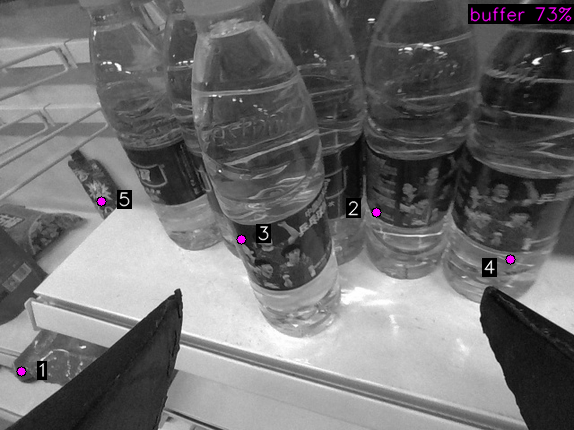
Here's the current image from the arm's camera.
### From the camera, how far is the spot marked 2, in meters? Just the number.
0.252

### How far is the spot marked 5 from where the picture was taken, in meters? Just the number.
0.763

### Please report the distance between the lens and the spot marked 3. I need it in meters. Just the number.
0.195

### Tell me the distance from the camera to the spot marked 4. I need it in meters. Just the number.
0.219

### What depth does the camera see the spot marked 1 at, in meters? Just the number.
0.546

